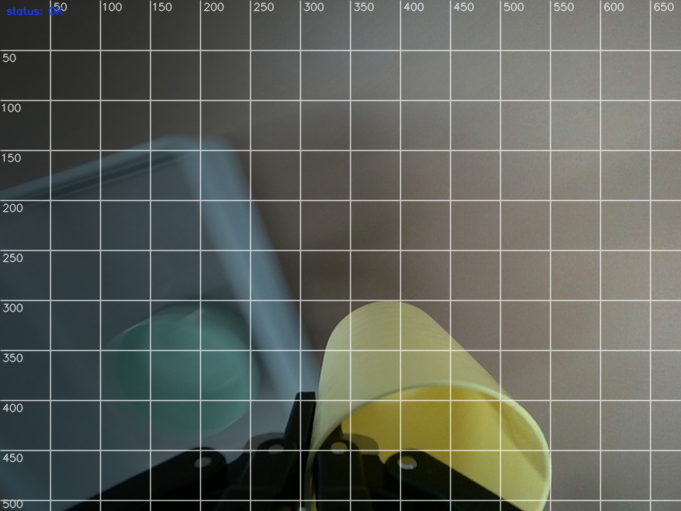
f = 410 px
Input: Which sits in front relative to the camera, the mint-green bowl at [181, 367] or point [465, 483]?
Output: point [465, 483]
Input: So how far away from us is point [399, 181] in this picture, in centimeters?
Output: 32.7 centimetres
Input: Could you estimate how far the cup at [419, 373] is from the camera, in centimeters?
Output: 12.5 centimetres
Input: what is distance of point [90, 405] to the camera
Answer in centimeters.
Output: 41.5 centimetres
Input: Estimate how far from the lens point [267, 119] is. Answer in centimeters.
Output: 30.7 centimetres
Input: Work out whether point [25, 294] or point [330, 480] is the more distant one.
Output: point [25, 294]
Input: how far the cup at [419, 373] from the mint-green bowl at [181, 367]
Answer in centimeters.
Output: 31.7 centimetres
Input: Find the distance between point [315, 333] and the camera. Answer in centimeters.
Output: 38.4 centimetres
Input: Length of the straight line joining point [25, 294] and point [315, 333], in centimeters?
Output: 26.0 centimetres
